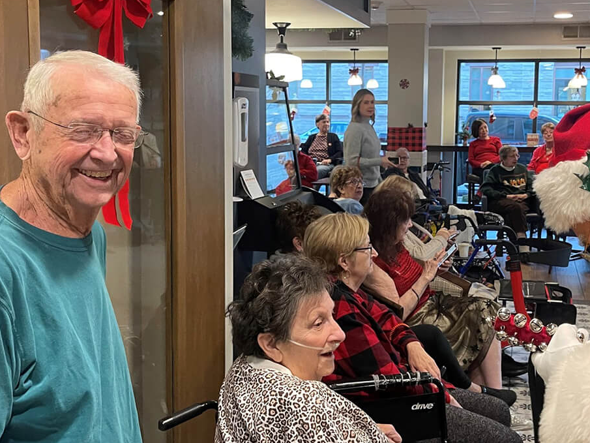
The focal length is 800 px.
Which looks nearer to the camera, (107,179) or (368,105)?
(107,179)

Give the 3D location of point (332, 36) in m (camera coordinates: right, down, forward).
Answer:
(0.64, -3.15, 13.55)

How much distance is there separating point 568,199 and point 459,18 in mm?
10744

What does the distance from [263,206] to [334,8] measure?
10.9 feet

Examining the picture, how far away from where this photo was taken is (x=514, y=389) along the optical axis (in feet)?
13.8

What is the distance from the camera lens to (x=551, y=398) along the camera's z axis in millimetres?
1121

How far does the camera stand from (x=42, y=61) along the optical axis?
4.35ft

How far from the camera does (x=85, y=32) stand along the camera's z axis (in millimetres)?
2141

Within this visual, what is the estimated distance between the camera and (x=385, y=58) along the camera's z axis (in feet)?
49.3

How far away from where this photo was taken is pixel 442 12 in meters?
10.6

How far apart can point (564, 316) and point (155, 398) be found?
229 cm

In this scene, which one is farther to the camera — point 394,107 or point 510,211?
point 394,107

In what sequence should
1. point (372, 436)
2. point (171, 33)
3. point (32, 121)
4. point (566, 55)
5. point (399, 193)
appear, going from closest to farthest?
point (32, 121) < point (372, 436) < point (171, 33) < point (399, 193) < point (566, 55)

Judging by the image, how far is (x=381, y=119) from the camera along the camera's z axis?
48.6 feet

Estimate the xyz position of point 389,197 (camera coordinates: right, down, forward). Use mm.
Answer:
(421, -107, 3533)

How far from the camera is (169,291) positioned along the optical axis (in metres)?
2.57

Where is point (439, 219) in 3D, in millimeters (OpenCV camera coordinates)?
(1104, -15, 6057)

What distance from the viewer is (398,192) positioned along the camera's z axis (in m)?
3.55

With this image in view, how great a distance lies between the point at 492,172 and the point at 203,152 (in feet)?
19.3

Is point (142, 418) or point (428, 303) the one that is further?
point (428, 303)

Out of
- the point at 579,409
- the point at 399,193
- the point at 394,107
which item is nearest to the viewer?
the point at 579,409

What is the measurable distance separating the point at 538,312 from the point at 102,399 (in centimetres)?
311

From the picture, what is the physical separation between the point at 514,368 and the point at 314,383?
110 inches
